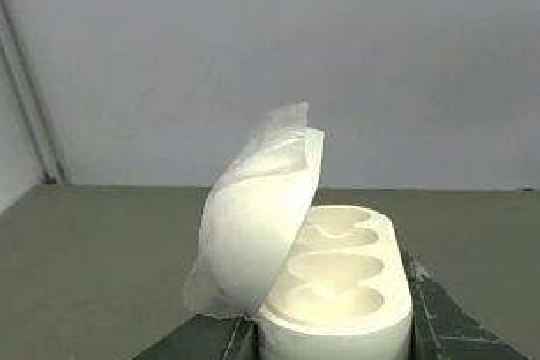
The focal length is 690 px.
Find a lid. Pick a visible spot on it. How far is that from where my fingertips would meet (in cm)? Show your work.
Where the fingertips would meet: at (336, 273), depth ≈ 14.9 cm
Lid: at (255, 214), depth ≈ 10.3 cm
Ahead = object depth - fingertip depth = 10.3 - 14.9 = -4.6 cm
Right of the fingertips ≈ -1.2 cm
Down from the fingertips ≈ -1.5 cm
Total distance = sqrt(ahead^2 + right^2 + down^2) = sqrt((-4.6)^2 + (-1.2)^2 + (-1.5)^2) = 5.0 cm
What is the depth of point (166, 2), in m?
0.813
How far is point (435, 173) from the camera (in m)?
0.836
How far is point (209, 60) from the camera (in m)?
0.838
